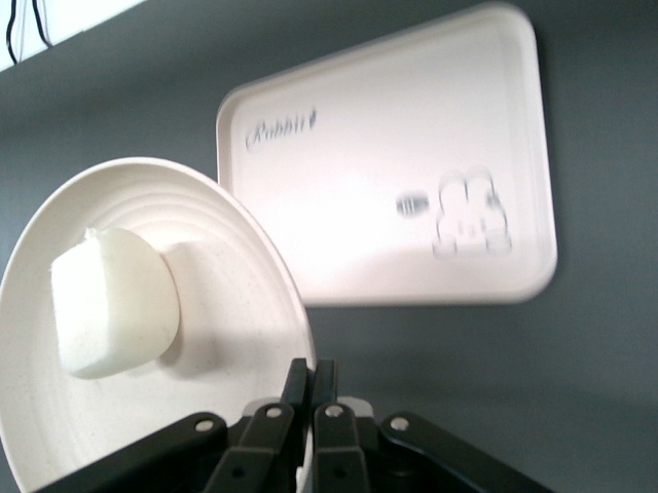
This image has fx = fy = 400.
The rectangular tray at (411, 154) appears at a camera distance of 13 inches.
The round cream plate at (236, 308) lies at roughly 7 inches from the camera.
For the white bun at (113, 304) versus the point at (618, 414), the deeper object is the point at (618, 414).
